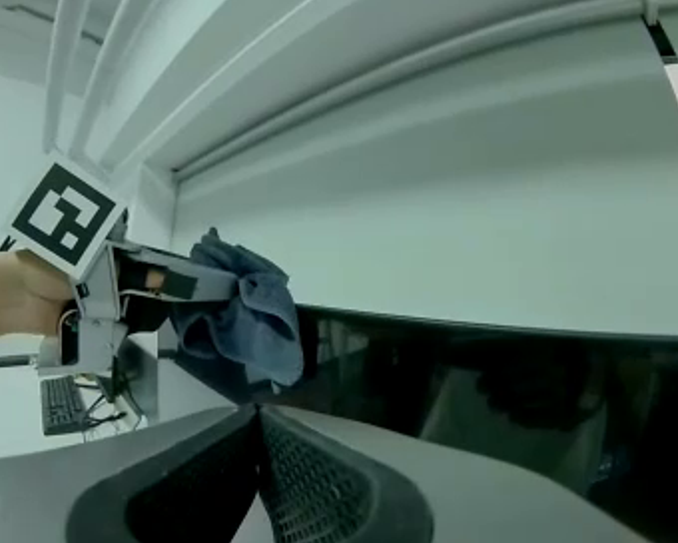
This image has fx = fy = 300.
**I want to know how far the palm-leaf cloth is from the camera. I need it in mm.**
No palm-leaf cloth visible.

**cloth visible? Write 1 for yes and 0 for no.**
1

